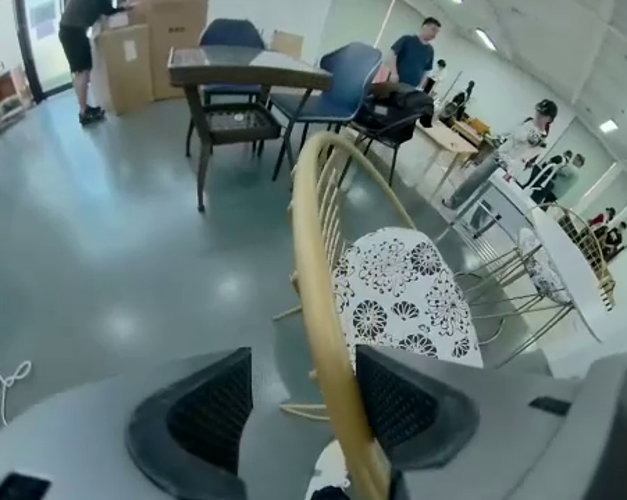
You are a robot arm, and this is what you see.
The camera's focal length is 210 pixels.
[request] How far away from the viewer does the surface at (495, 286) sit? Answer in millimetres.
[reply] roughly 1218 mm
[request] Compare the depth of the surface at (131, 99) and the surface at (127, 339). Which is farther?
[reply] the surface at (131, 99)
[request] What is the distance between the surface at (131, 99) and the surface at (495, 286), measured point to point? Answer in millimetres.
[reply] roughly 3612 mm
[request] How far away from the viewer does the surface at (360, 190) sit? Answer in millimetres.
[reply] roughly 1424 mm
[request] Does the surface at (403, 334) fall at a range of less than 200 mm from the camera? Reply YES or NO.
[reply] NO
